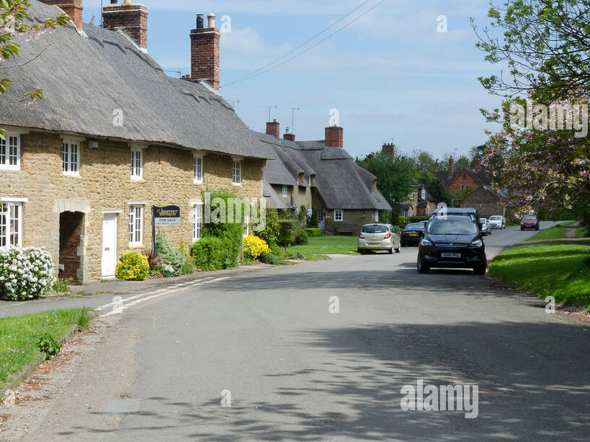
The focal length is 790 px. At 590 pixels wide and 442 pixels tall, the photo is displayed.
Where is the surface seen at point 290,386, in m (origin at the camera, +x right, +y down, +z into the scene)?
(-0.05, 1.90, 9.04)

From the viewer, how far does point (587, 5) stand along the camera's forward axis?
13.7m

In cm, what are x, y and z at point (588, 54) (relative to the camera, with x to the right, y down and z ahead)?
(509, -290, 1440)

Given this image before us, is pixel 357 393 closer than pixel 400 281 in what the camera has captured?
Yes

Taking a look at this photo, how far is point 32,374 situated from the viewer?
9817 mm

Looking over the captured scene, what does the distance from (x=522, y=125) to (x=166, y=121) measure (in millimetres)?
13555

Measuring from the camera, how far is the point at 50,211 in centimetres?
2372

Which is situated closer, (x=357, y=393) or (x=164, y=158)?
(x=357, y=393)

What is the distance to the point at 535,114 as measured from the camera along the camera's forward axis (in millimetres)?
23438

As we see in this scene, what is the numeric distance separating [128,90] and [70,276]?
27.7 ft

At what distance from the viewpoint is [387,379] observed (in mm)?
9497

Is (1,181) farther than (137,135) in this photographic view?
No

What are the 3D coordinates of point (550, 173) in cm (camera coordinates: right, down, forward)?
(909, -170, 2936)

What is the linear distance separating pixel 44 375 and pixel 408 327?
6.66 metres

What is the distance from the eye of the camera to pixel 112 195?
2713 cm

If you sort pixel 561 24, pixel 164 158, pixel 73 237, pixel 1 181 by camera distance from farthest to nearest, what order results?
pixel 164 158, pixel 73 237, pixel 1 181, pixel 561 24

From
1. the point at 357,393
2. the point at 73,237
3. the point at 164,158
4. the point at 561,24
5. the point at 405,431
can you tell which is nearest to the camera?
the point at 405,431

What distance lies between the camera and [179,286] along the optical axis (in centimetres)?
2497

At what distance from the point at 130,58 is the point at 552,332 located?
25622 millimetres

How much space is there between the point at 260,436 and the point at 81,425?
1.79 meters

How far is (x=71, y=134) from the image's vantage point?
2438 centimetres

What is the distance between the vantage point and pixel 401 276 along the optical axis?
2710 centimetres

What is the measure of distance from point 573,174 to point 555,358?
19878 millimetres
